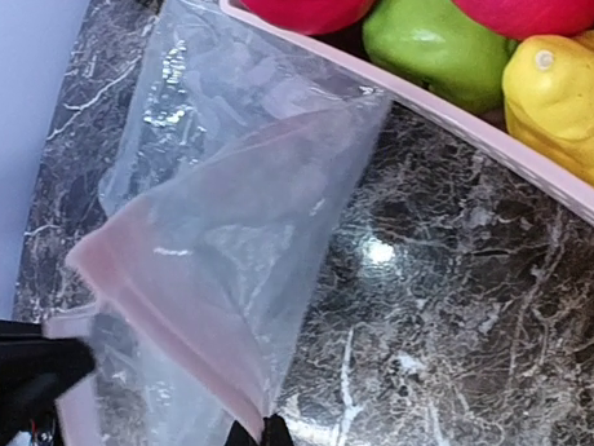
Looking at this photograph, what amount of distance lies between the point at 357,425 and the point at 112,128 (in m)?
0.42

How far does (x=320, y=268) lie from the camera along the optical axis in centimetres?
25.6

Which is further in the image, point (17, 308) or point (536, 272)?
point (17, 308)

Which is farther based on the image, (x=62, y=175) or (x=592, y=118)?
(x=62, y=175)

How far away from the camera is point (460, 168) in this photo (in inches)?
8.52

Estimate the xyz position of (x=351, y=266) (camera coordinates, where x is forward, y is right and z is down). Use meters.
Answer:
(0.247, 0.031, 0.025)

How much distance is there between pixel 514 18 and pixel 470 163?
9.9cm

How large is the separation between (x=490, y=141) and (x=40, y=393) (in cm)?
17.2

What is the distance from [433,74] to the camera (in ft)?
0.56

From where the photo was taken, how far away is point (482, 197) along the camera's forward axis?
20.7cm

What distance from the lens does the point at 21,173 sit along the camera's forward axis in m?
0.64

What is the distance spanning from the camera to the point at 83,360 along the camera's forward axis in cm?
13.5

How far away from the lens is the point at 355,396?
227mm

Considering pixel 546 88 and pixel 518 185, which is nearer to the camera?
pixel 546 88

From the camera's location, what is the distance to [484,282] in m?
0.20

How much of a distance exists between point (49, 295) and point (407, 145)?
0.49m

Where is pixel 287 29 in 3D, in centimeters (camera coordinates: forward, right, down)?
(17.8, -0.3, -8.3)
